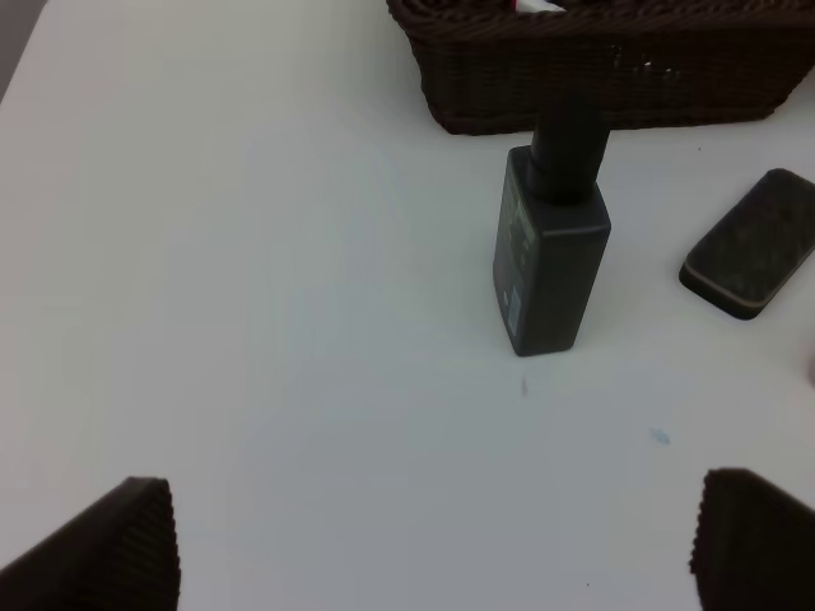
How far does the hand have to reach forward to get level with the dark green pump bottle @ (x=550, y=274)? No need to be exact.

23cm

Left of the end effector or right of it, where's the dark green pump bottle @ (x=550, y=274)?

right

